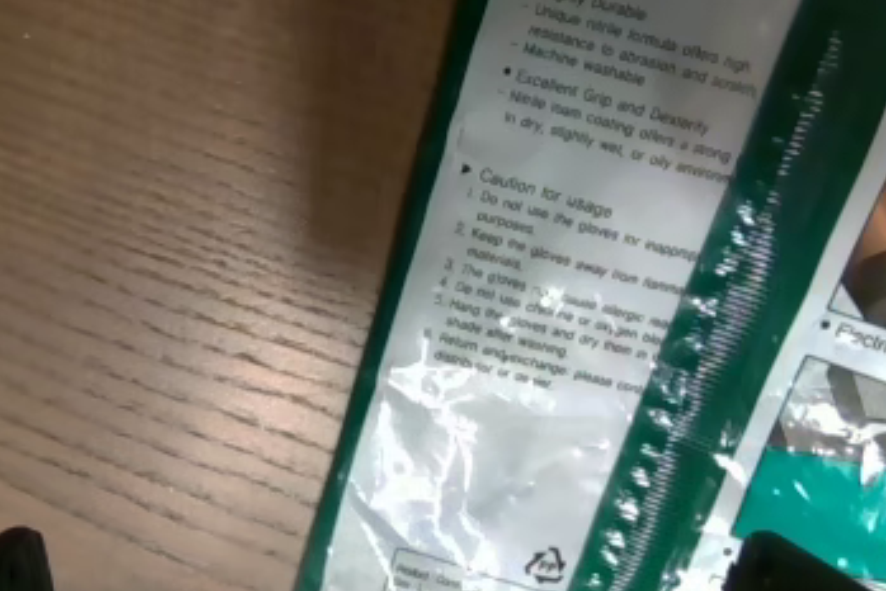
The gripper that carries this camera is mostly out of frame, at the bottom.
To grasp the package at pixel (717, 346), the jaws have to slide right.
The z-distance from the camera to the package at pixel (717, 346) is 15.4 cm.
